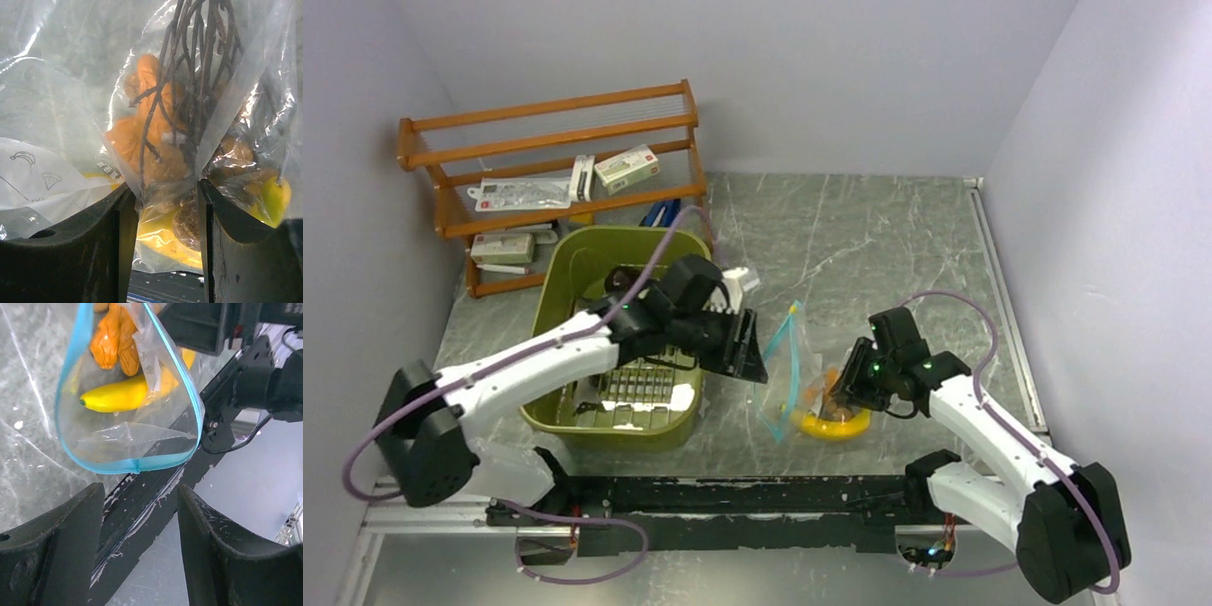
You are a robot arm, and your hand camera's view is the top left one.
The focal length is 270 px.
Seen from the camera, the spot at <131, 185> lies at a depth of 6.2 in.
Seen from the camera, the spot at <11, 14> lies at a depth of 7.8 in.
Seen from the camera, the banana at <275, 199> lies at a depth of 5.6 in.
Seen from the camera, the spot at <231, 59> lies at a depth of 5.3 in.
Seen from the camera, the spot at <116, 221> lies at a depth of 3.9 in.
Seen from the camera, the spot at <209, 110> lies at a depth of 5.7 in.
